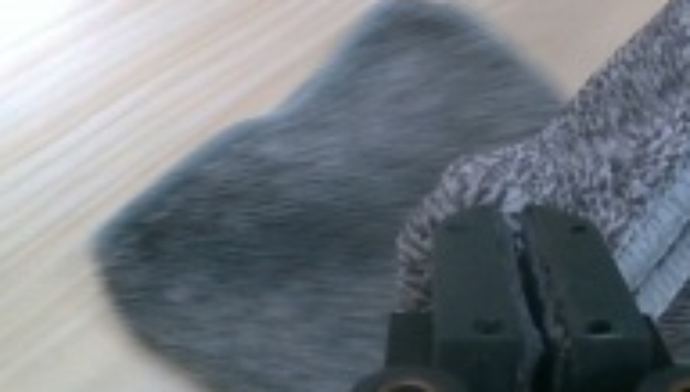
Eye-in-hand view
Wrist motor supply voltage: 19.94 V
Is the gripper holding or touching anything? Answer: It seems to be pinching or touching a speckled grey fabric, though the exact contact is hard to see.
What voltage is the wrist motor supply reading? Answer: 19.94 V
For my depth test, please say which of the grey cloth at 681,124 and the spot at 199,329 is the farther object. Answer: The spot at 199,329.
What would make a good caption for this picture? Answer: A robot's dark gripper at work among grey fabrics on a pale wooden surface.
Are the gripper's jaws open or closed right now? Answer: The jaws look closed or very nearly closed, with only a thin gap between them.
